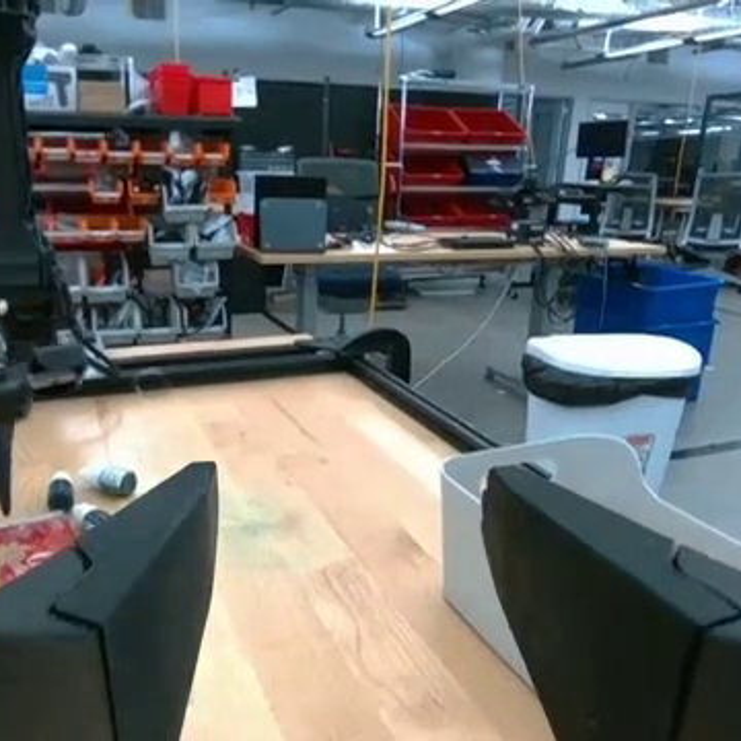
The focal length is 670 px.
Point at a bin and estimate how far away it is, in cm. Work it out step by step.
Position in the image: (606, 381)
Edge pixels: (524, 364), (679, 419)
Size in pixels = √((679 - 524)² + (419 - 364)²) = 164 px
Physical size ≈ 42.2 cm
Distance from the camera = focal length · physical size / size in pixels = 670 · 42.2 / 164 = 172.4 cm
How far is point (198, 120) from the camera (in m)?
2.102
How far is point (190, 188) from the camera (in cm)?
215.4
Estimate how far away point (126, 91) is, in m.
2.165
